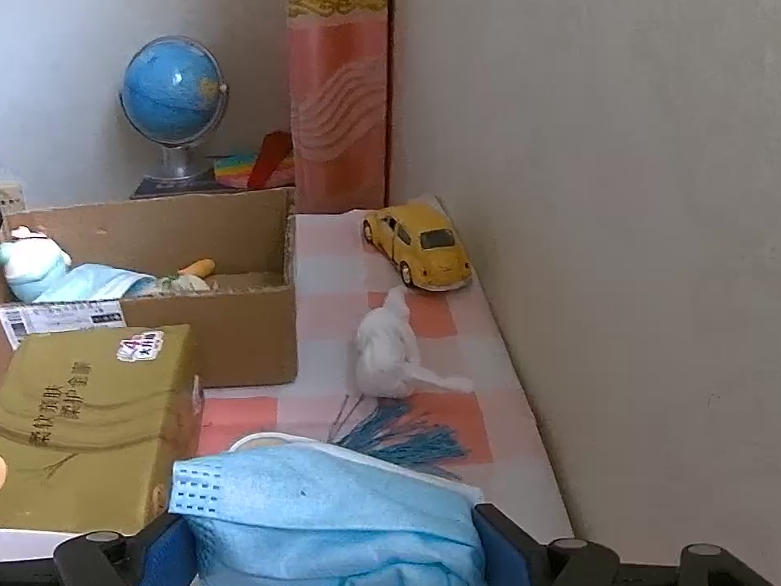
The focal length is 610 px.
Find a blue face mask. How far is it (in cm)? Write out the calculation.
Position in the image: (321, 549)
Edges: (193, 532), (483, 568)
Size in the image = sqrt((483 - 193)**2 + (568 - 532)**2) = 292 px
True size ~ 5.8 cm
Depth = focal length * true size / size in the image = 610 * 5.8 / 292 = 12.1 cm
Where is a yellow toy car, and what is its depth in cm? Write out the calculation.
Position in the image: (412, 235)
Edges: (396, 267), (447, 220)
Size in the image = sqrt((447 - 396)**2 + (267 - 220)**2) = 69 px
True size ~ 5.1 cm
Depth = focal length * true size / size in the image = 610 * 5.1 / 69 = 45.1 cm
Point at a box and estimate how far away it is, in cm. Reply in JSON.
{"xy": [244, 324], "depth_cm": 31.5}
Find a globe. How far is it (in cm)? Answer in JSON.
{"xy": [176, 91], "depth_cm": 99.7}
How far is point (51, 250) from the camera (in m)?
0.396
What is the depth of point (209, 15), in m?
1.086
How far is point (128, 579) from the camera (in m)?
0.093
